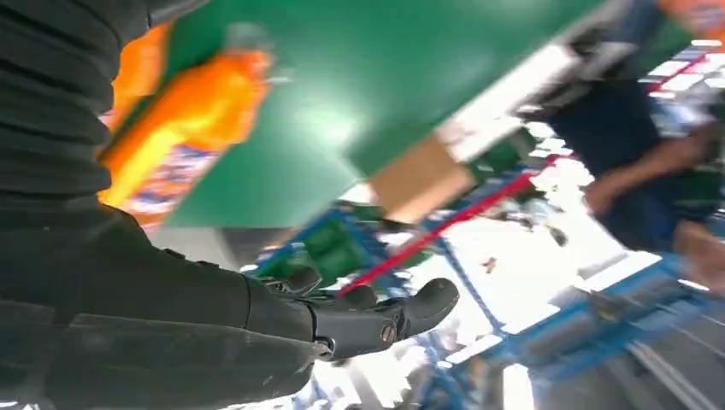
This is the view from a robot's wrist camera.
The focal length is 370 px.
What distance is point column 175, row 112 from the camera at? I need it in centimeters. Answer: ~31.2 cm
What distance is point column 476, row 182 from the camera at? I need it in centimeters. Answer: ~237.3 cm
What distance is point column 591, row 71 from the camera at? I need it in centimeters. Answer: ~102.2 cm
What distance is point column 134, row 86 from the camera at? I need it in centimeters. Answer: ~26.2 cm
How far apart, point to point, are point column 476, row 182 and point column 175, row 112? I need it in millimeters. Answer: ~2246 mm
